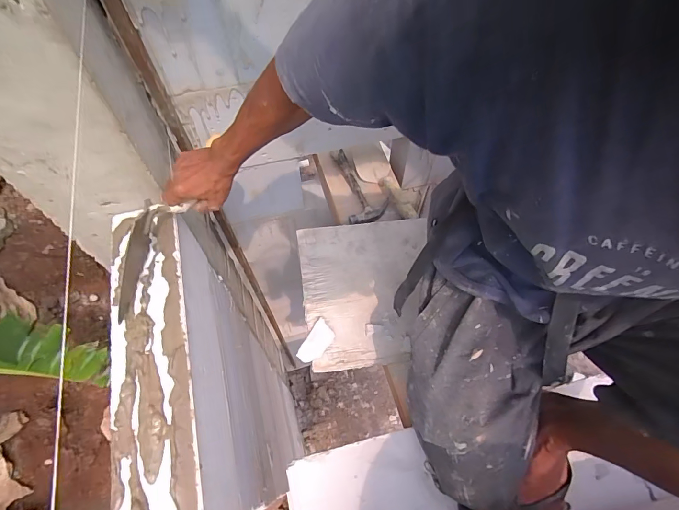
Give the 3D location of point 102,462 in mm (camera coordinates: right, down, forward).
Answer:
(-1023, 893, 1641)

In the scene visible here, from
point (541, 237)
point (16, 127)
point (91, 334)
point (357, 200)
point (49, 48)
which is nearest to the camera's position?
point (541, 237)

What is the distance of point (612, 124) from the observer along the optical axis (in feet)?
0.626

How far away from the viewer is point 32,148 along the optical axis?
0.478m

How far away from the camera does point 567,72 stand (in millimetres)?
188

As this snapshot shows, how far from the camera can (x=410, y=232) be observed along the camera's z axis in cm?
83.2

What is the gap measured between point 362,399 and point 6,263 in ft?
6.282

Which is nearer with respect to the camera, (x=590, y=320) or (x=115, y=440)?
(x=590, y=320)

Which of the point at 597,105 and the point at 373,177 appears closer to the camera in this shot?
the point at 597,105

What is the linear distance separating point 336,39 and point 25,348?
1611 millimetres

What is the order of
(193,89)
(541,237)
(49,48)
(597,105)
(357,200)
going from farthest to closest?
(357,200) → (193,89) → (49,48) → (541,237) → (597,105)

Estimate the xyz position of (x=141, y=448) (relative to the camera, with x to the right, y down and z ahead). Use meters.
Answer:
(-0.235, 0.230, 0.452)

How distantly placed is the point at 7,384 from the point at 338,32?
1.989 m

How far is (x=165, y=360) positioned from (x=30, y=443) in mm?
1575

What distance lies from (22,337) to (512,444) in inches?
64.11

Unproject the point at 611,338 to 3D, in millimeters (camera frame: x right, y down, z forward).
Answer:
(289, 88, 405)

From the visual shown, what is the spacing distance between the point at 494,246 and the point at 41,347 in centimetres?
157.1

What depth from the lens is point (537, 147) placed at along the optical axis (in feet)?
0.728

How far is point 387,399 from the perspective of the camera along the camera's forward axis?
2.198 meters

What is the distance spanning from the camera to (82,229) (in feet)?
2.039

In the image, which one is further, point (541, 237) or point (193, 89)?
point (193, 89)

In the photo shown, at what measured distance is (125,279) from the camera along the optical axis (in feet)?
1.752

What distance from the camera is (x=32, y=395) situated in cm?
158.4
